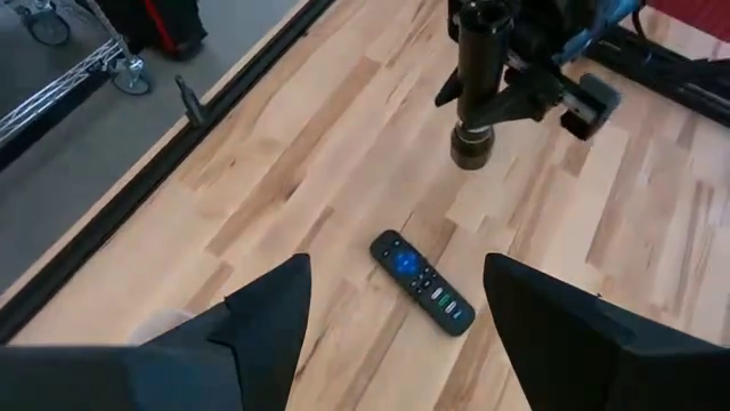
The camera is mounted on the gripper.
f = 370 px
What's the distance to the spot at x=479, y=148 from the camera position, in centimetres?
39
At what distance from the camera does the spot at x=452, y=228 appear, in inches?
18
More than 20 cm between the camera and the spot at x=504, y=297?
Nope.
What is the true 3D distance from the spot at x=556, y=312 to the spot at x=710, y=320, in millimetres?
546
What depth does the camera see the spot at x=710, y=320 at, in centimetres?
45
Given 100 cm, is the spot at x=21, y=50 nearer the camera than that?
Nope.
